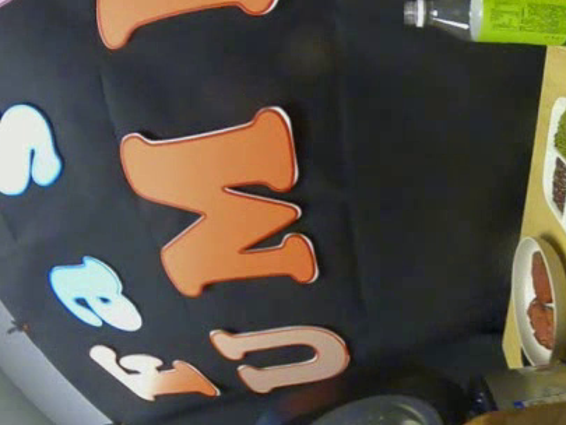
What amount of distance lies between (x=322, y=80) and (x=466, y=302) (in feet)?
1.86

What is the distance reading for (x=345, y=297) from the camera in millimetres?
863

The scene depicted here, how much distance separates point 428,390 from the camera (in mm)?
382

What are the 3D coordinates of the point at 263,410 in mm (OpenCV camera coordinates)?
(-87, 562, 1078)

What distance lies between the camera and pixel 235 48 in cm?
64.0

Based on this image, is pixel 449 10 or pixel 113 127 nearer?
pixel 449 10

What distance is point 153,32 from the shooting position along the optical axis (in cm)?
64.2

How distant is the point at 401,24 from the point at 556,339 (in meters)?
0.54

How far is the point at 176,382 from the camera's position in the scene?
107.0cm

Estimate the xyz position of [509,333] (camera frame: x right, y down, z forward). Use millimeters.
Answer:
(463, 288, 818)

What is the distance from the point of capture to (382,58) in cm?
61.1

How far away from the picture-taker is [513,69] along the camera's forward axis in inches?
22.60

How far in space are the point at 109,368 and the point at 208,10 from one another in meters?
0.96

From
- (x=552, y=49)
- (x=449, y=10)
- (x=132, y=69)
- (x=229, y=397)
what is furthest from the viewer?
(x=229, y=397)

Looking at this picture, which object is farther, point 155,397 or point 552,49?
point 155,397

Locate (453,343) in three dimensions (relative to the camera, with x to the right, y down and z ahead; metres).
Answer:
(0.368, 0.331, 0.905)

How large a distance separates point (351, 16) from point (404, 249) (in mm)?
465

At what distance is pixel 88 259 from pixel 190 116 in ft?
1.40

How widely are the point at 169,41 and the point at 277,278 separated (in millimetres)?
522

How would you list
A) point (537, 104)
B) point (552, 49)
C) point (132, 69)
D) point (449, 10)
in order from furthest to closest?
point (132, 69) > point (537, 104) > point (552, 49) > point (449, 10)

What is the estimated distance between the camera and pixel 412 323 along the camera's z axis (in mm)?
883

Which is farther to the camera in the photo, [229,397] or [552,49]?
[229,397]

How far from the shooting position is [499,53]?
1.857 feet
